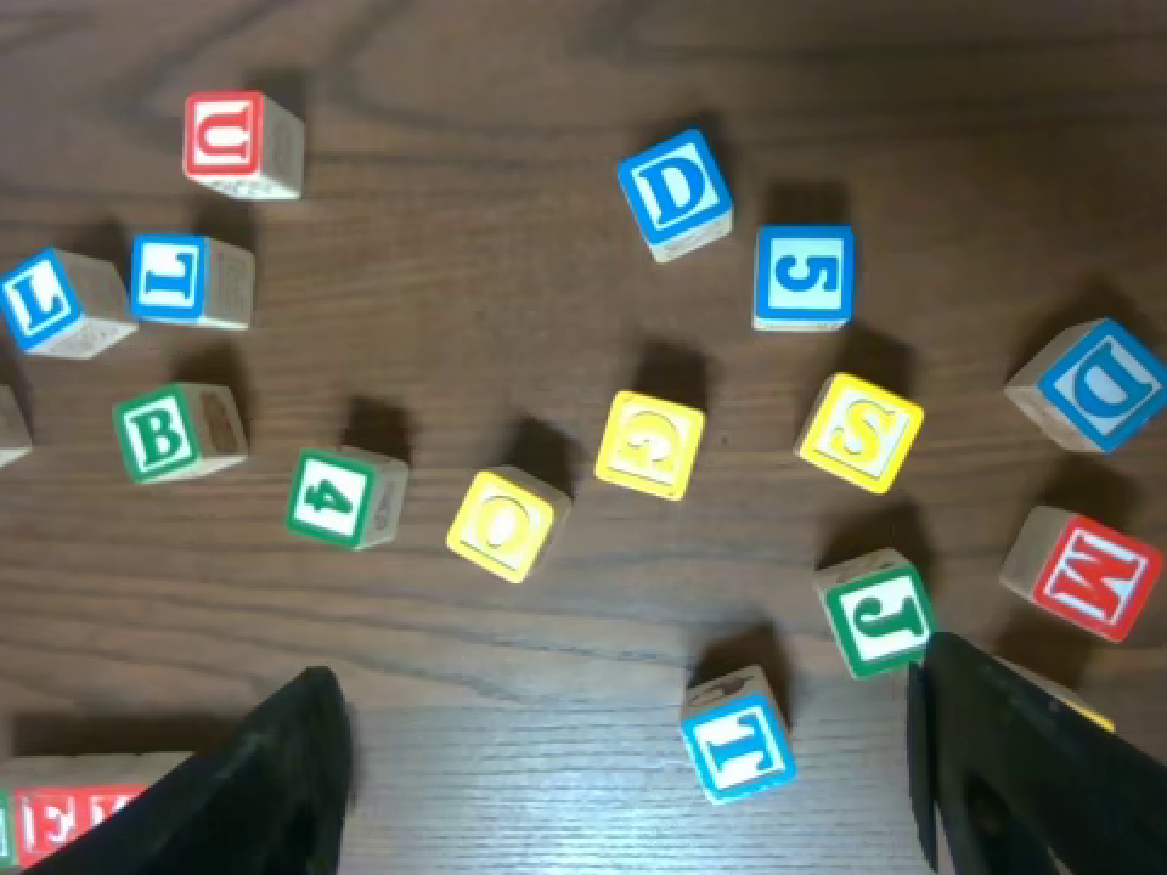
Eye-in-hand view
<question>Which side edge of the image does the blue-lettered cube at (193, 271) fail to be nearer to than the yellow cube at (864, 426), right or left?
(A) left (B) right</question>
<answer>B</answer>
<question>If the aim is to nudge the yellow cube at (864, 426) so it ends up further from the blue-lettered cube at (193, 271), should the gripper contact the yellow cube at (864, 426) on its left or right side from the camera's perspective?
(A) right (B) left</question>
<answer>B</answer>
